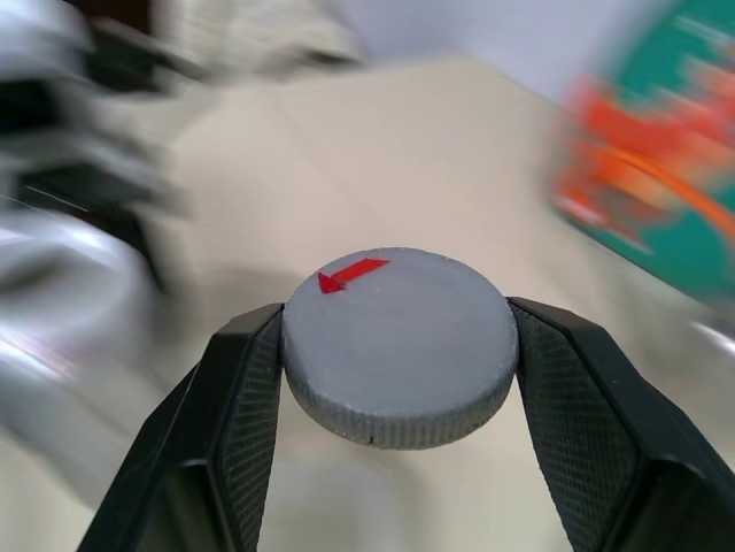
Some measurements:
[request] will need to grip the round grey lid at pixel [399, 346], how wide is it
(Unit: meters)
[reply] 0.046 meters.
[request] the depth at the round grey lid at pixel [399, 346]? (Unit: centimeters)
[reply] 8.9 centimeters.
